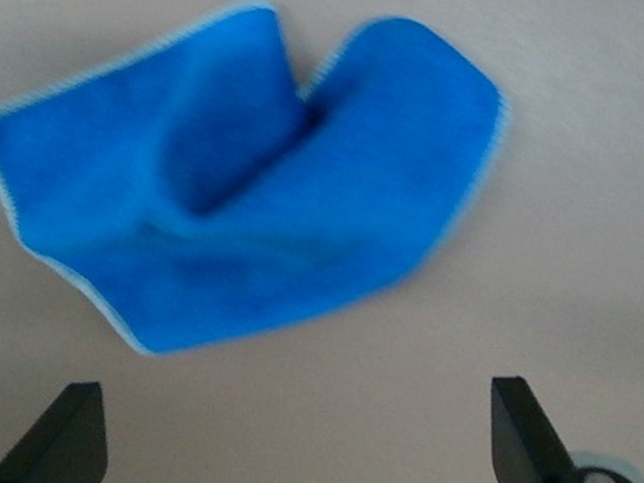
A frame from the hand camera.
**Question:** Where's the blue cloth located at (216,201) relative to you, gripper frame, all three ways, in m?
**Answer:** The blue cloth is 0.042 metres left, 0.024 metres up and 0.120 metres forward.

